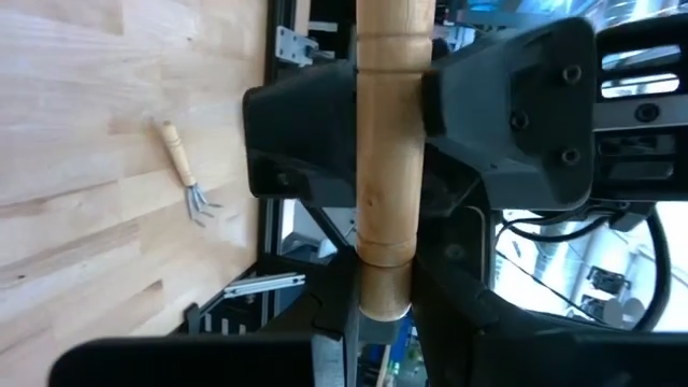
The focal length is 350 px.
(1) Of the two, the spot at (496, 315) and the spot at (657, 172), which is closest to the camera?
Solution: the spot at (496, 315)
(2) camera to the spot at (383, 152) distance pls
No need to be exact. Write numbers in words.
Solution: eight centimetres
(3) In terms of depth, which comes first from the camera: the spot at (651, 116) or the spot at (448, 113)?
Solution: the spot at (448, 113)
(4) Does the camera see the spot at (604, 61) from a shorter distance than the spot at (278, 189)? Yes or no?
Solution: yes
